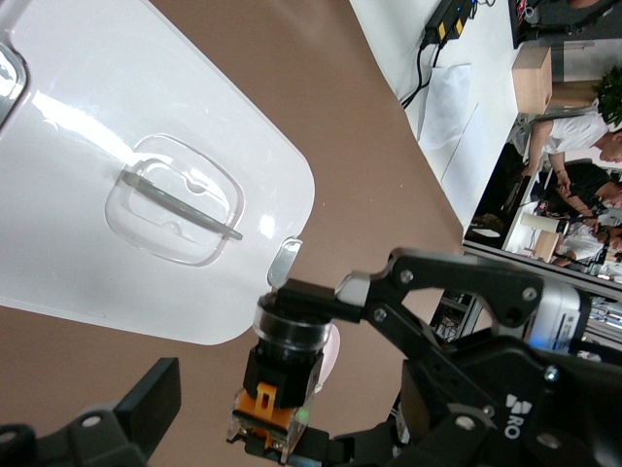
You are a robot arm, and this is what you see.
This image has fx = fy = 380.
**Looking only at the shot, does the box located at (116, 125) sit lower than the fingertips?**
No.

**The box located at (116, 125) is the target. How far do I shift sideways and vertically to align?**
To center the box located at (116, 125) on the tool axis, the gripper moves 13.3 cm to the left and 13.3 cm up.

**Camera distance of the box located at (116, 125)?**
The depth at the box located at (116, 125) is 27.1 cm.

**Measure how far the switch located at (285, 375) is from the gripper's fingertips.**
The distance separating the switch located at (285, 375) from the fingertips is 2.2 cm.

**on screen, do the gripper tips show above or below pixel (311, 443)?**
In the 2D image, the gripper tips are above pixel (311, 443).

